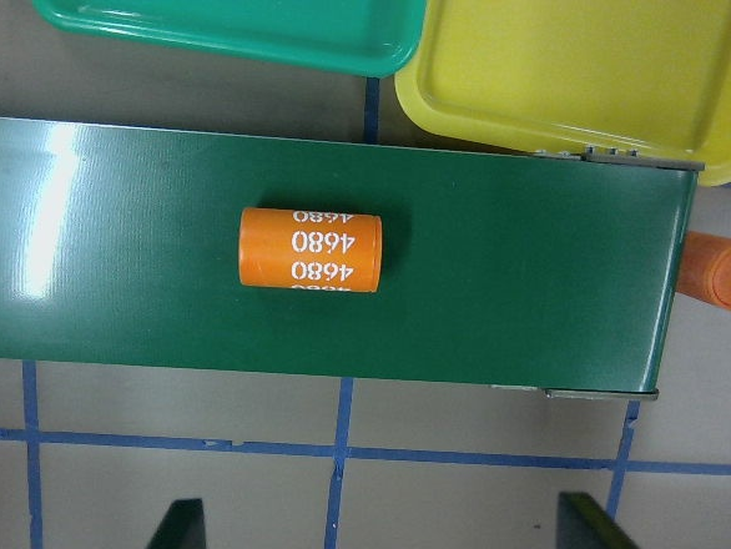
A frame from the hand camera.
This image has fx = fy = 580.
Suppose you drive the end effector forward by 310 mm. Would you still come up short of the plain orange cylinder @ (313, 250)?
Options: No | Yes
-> No
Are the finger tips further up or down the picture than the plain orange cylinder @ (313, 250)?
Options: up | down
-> down
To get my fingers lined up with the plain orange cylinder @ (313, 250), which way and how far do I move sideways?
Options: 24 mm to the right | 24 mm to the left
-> 24 mm to the left
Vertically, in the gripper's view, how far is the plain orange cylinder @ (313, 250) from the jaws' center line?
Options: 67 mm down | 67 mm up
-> 67 mm up
